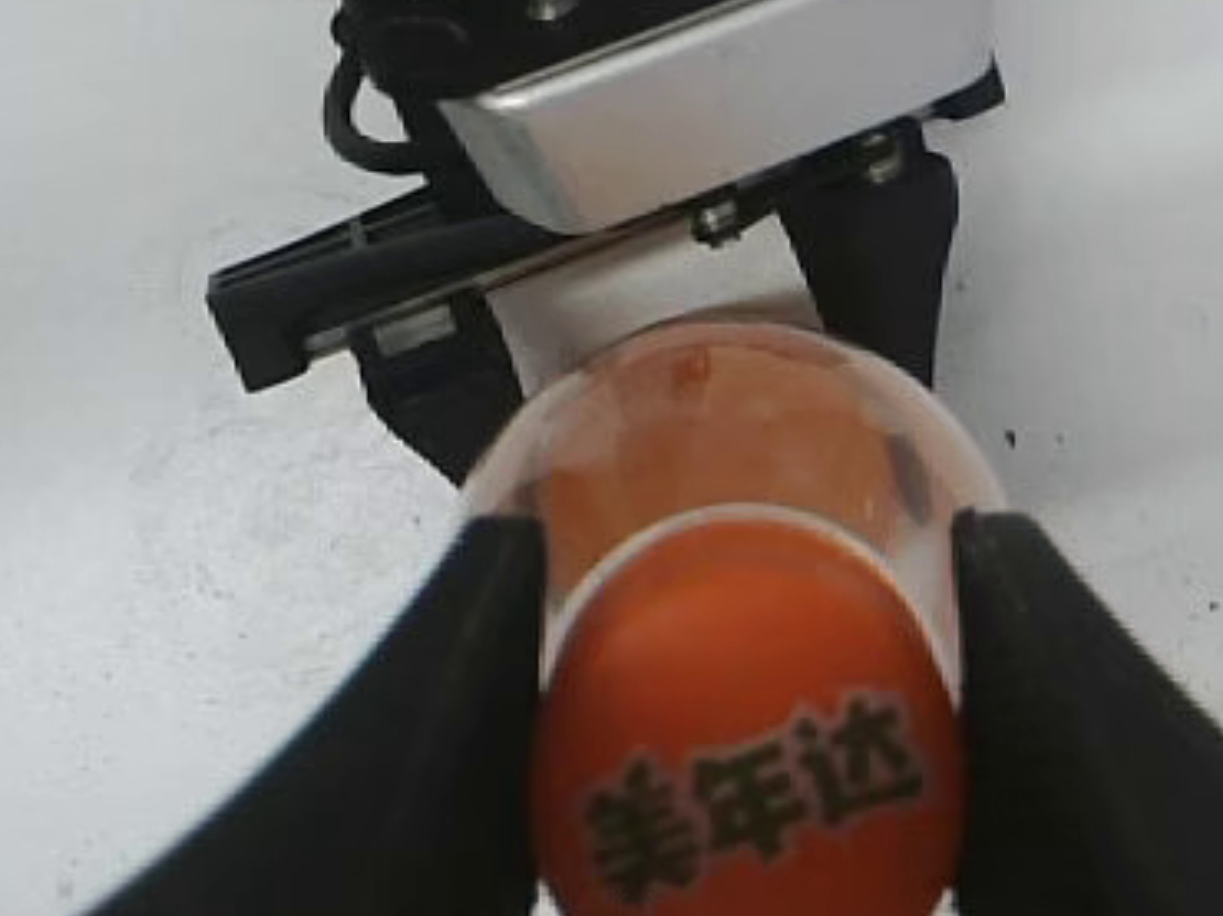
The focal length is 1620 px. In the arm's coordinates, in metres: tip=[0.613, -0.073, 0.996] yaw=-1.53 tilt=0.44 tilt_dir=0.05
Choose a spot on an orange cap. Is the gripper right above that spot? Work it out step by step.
Orange cap: pixel (748, 798)
Going straight down, the gripper lands at: (755, 651)
Error right in the picture ≈ -0.001 m
Error up in the picture ≈ -0.004 m
Picture right, in the arm's axes = (cos(yaw), sin(yaw)) = (cos(-1.53), sin(-1.53)) = (0.041, -0.999)
Picture up, in the arm's axes = (-sin(yaw), cos(yaw)) = (0.999, 0.041)
Move = error right × picture right + error up × picture up = -0.001 × (0.041, -0.999) + (-0.004) × (0.999, 0.041) = (-0.004, 0.001) m
Goal = tip + move = (0.613, -0.073) + (-0.004, 0.001) = (0.609, -0.072) m
Length of the move = √((-0.004)² + 0.001²) = 0.004 m
Lined up (within 0.02 m)? 0.004 < 0.02, so yes
